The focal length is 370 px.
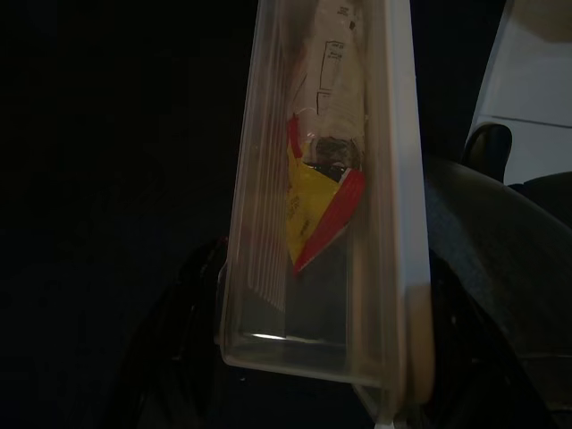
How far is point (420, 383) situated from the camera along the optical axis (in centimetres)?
8.1

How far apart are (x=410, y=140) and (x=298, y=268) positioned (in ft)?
0.184

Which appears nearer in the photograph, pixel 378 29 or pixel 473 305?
pixel 473 305

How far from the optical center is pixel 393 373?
0.084 meters

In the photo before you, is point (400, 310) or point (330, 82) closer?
point (400, 310)

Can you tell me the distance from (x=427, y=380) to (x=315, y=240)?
0.060 meters

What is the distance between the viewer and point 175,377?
71 millimetres

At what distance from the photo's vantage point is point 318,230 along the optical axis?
5.20 inches

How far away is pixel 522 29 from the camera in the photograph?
1.886ft

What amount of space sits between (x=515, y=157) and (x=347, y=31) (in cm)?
60.1

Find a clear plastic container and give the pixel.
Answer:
[313,308]

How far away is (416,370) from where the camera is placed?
0.082 m

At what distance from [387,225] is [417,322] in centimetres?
2.6

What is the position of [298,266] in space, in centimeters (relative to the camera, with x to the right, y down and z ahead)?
(0.2, 1.8, 12.7)

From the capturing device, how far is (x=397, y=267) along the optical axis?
0.295 feet

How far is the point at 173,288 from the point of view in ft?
0.279

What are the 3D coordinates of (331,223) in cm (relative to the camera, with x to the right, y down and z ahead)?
(1.4, 0.3, 13.2)

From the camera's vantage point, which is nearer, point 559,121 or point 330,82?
point 330,82
